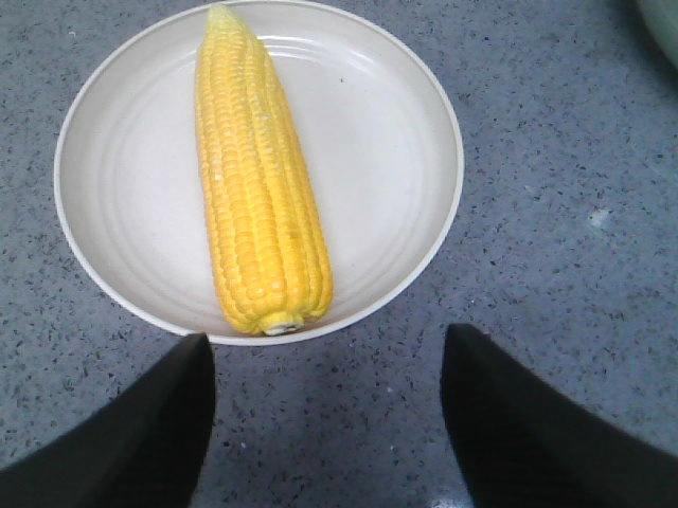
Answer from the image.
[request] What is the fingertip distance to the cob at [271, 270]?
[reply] 8.4 centimetres away.
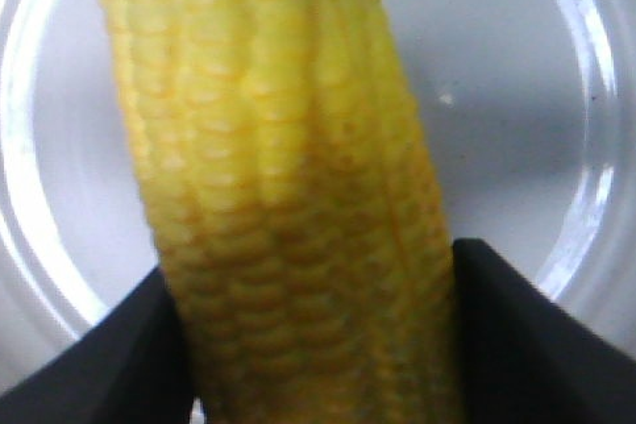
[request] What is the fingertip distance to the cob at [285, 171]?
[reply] 4.2 centimetres away.
